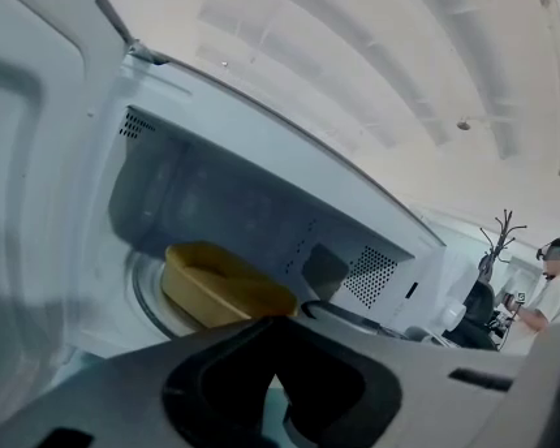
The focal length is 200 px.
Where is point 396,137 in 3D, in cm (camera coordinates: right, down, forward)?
(271.5, -199.4, 400.3)

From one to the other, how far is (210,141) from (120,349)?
0.598 feet

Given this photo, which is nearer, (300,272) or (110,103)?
(110,103)

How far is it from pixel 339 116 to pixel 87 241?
5.066 metres

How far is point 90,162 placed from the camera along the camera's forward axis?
0.078 m

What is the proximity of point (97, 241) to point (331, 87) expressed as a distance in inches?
177.44

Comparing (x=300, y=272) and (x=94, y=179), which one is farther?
(x=300, y=272)

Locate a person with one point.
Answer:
(552,283)

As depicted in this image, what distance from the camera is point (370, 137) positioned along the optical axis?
14.572ft

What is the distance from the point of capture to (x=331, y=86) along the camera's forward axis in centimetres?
341.9

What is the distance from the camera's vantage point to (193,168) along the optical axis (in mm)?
330

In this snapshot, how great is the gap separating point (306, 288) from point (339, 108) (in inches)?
185.29

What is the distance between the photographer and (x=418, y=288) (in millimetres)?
206

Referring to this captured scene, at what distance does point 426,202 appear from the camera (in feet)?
12.394

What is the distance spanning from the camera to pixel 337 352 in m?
0.070

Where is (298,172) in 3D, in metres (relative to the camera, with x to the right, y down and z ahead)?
(0.012, -0.033, 0.122)

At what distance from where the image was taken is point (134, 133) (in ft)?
0.340

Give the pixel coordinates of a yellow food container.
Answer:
[223,288]

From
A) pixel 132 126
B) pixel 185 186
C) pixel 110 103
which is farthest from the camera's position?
pixel 185 186
